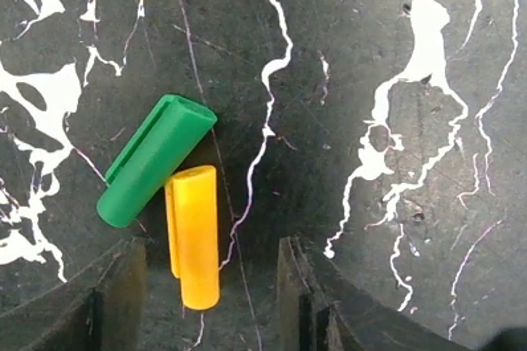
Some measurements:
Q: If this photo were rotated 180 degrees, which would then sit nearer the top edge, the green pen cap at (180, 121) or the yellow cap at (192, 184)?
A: the yellow cap
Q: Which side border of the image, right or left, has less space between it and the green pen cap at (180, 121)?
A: left
